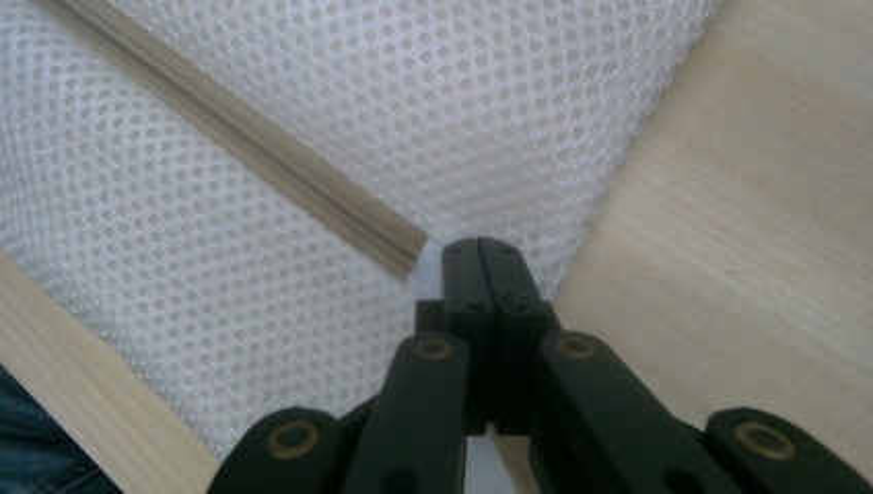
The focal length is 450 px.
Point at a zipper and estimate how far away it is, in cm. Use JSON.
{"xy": [256, 153], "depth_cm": 10.5}
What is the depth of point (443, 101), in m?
0.112
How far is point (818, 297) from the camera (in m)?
0.100
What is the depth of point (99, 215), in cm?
10.7
